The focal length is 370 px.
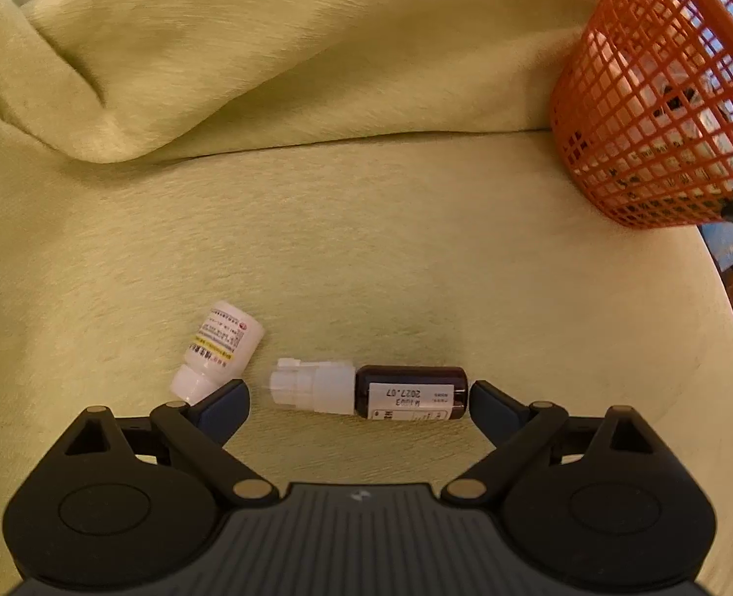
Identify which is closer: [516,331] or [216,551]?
[216,551]

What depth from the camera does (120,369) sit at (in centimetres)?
17.0

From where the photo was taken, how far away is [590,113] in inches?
6.99

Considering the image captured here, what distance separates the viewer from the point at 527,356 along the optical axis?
7.11 inches

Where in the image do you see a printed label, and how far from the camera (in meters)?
(218,350), 0.158 meters

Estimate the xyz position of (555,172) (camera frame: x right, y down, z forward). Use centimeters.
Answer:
(13.9, -9.2, 23.8)

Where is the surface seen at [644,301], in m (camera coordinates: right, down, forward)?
(0.184, 0.001, 0.196)

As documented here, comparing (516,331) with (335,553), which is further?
(516,331)

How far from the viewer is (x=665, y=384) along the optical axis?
0.555 ft

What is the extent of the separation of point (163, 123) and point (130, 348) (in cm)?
14.5

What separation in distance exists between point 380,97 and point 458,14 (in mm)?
80

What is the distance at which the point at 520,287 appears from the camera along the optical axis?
0.20 metres

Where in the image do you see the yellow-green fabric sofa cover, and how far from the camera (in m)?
[370,230], 0.213 m

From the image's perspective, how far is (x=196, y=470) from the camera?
67 mm

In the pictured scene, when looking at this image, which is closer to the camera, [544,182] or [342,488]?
[342,488]

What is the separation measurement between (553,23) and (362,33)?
0.14 meters

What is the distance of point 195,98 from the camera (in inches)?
7.48

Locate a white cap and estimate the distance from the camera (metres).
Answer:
(325, 387), 0.149 metres

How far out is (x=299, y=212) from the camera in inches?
8.55

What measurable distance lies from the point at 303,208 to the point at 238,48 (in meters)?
0.11
